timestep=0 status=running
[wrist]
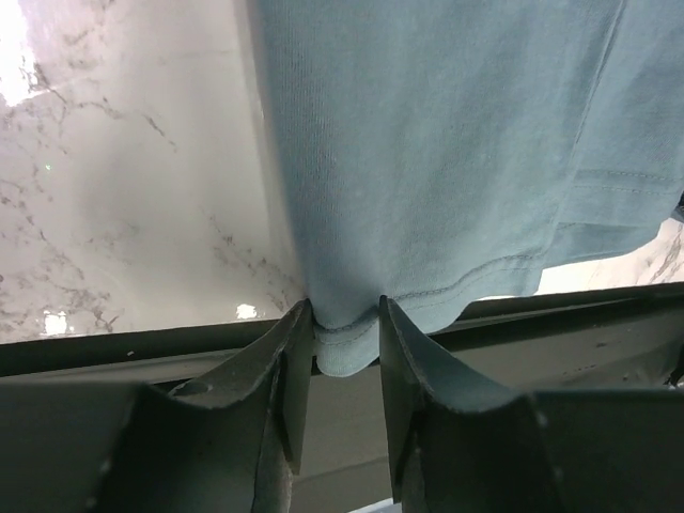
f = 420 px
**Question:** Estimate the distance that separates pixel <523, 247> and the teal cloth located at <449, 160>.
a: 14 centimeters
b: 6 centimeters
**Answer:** b

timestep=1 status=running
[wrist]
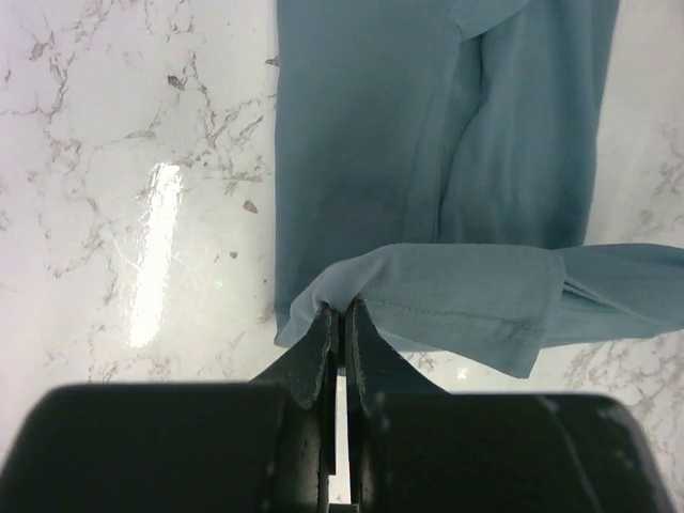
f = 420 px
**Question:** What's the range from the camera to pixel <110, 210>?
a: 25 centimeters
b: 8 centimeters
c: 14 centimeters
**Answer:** a

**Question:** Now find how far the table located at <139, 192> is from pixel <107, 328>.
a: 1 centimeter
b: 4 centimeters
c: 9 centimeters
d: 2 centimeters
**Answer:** c

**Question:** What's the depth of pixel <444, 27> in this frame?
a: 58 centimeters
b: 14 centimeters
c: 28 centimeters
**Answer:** c

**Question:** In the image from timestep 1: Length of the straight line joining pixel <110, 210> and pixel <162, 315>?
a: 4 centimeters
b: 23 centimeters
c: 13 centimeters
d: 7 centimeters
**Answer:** d

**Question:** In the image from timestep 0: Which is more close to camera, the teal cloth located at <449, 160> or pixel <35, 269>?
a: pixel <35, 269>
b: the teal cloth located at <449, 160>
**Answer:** a

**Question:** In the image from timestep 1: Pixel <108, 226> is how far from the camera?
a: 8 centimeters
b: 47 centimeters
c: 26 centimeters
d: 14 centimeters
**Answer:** c

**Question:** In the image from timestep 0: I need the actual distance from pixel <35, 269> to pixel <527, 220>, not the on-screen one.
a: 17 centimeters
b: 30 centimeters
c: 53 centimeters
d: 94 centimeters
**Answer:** a

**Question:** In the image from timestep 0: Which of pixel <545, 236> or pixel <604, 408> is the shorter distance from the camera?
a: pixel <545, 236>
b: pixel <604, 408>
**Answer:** b

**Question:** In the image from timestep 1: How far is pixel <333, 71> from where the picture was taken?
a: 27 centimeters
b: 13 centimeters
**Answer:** a

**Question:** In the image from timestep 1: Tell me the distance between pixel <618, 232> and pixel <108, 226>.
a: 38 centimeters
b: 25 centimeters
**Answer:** a

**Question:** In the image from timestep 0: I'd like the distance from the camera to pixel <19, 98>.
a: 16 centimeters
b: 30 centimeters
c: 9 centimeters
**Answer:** c

